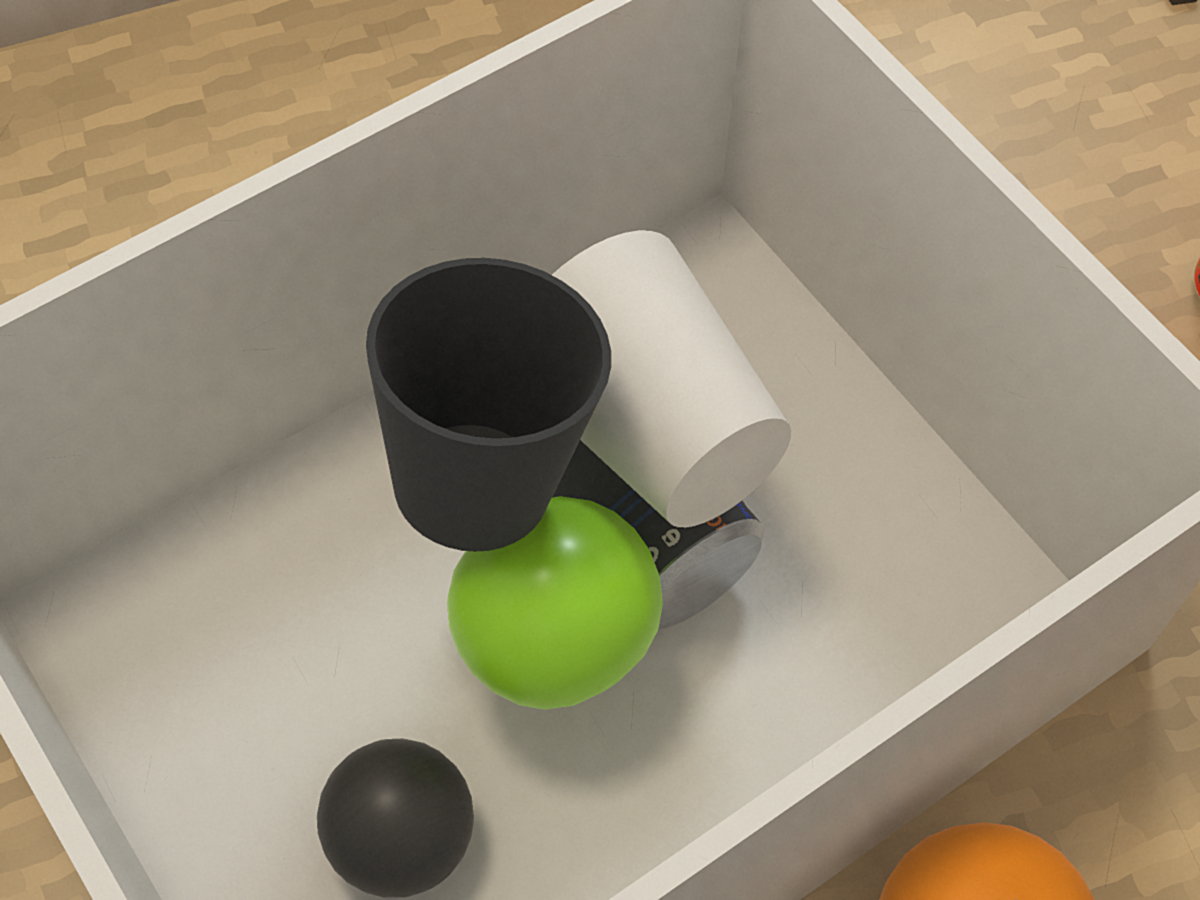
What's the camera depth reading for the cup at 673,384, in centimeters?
Depth: 63.0 centimetres.
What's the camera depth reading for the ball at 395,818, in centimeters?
Depth: 63.7 centimetres.
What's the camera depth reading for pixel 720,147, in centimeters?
Depth: 81.3 centimetres.
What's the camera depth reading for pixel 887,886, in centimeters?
Depth: 64.3 centimetres.
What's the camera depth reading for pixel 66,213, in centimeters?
Depth: 84.1 centimetres.
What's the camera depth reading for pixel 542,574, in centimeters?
Depth: 62.7 centimetres.
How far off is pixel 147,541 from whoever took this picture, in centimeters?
75.3 centimetres from the camera.
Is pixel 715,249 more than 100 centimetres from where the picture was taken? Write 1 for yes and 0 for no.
0
